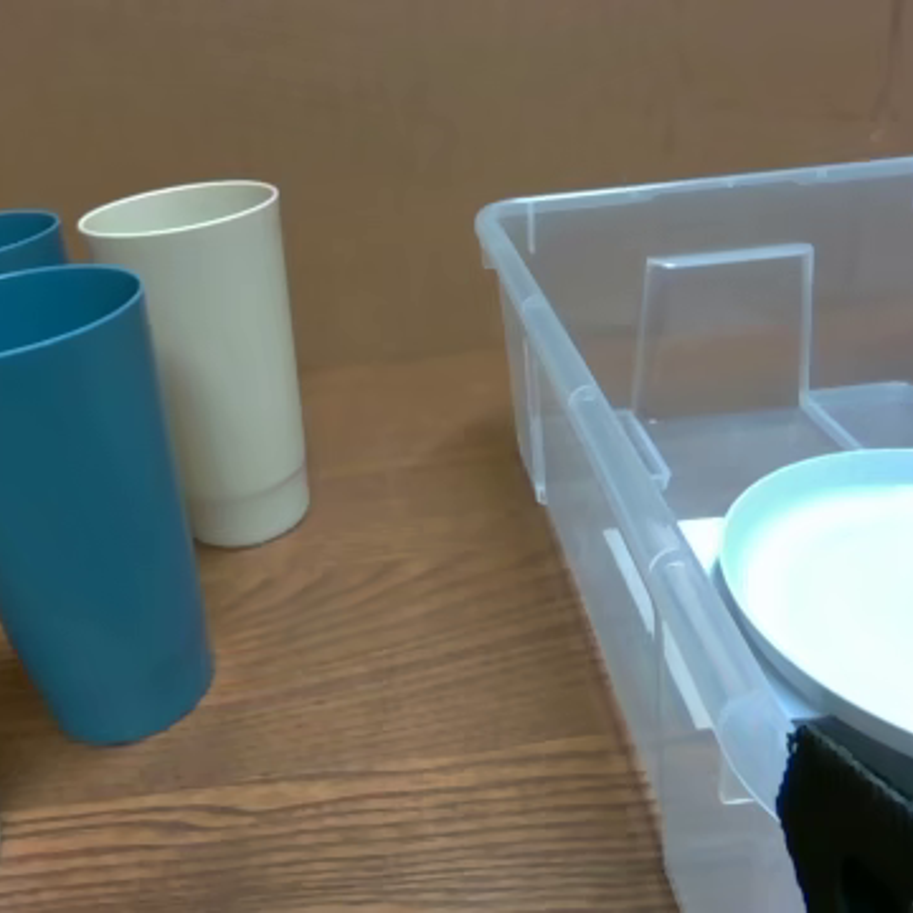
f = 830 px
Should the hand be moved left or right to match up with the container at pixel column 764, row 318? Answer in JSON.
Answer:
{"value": "right"}
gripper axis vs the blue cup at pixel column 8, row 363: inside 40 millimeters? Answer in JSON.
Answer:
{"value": false}
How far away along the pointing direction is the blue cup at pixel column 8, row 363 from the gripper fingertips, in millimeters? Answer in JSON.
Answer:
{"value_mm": 148}
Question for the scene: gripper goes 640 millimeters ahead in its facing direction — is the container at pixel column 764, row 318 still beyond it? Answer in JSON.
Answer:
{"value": false}
